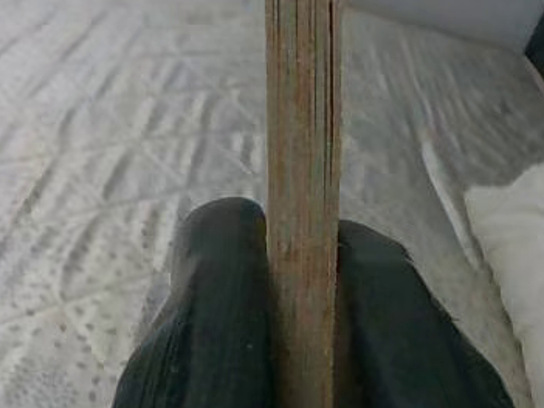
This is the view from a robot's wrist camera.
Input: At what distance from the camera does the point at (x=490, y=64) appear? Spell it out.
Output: one hundred twenty-nine centimetres
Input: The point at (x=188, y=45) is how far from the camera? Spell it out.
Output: ninety-eight centimetres
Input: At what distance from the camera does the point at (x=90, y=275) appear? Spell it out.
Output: fifty-five centimetres
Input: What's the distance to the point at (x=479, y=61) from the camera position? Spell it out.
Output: one hundred thirty centimetres
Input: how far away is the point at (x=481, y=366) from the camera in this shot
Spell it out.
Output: seven centimetres
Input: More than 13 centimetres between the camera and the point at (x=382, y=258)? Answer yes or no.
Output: no
